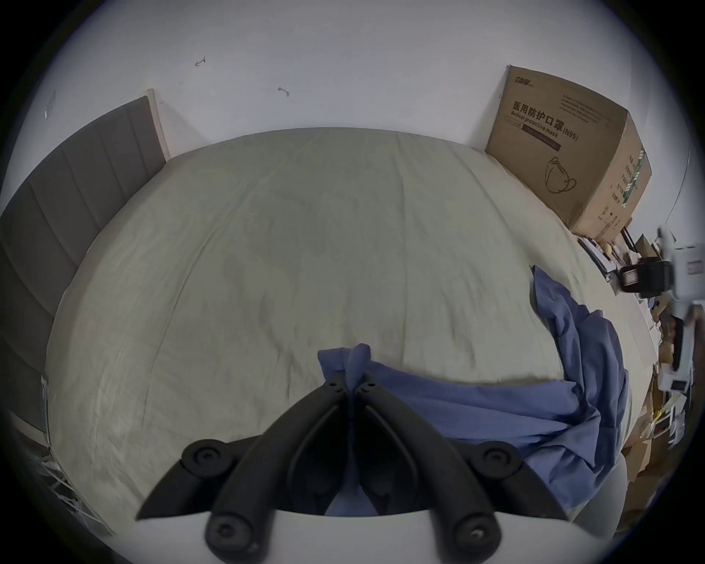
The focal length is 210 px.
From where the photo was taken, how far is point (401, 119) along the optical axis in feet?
2.17

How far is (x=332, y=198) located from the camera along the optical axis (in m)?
0.32

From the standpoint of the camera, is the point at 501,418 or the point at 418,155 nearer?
the point at 501,418

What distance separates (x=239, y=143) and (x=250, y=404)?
0.80 m

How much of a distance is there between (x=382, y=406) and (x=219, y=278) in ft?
0.75

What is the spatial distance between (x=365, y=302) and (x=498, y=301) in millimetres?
172

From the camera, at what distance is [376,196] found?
0.33 m

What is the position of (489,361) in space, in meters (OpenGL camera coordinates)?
(0.141, -0.081, -0.177)

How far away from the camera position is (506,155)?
62.6 centimetres

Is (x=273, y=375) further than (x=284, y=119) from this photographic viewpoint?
No

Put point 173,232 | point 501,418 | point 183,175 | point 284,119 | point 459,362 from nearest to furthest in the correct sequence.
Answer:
point 501,418
point 459,362
point 173,232
point 183,175
point 284,119

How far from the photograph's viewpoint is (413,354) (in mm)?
181

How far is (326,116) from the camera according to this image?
0.64 metres

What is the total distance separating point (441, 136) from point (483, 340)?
91.3cm

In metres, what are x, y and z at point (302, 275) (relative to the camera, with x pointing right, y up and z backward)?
(-0.056, 0.008, -0.226)

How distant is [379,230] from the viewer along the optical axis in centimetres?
28.0

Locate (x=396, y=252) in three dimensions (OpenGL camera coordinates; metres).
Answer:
(0.054, 0.039, -0.256)

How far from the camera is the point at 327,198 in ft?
1.05

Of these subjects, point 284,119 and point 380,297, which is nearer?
point 380,297

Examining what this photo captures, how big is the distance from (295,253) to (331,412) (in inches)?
7.93

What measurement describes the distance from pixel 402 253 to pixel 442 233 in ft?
0.29

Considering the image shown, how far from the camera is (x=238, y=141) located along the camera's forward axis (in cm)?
57.6

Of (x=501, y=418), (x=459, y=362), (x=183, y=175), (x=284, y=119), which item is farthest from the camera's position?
(x=284, y=119)
